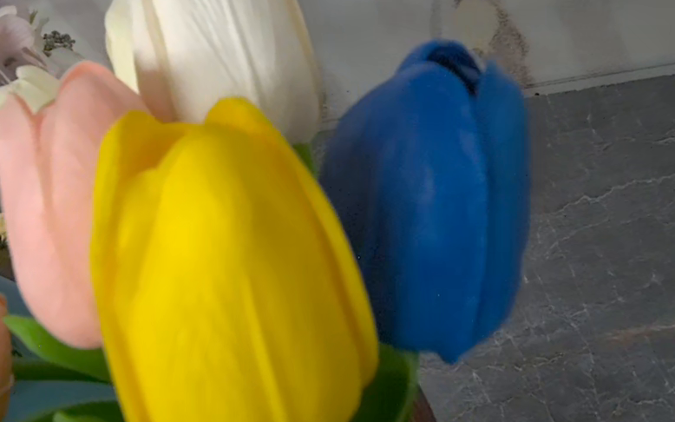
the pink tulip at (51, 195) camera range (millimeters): 88
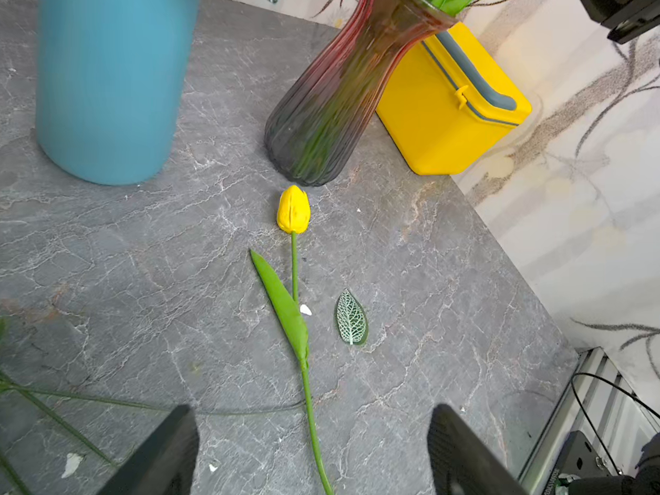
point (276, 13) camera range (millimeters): 583
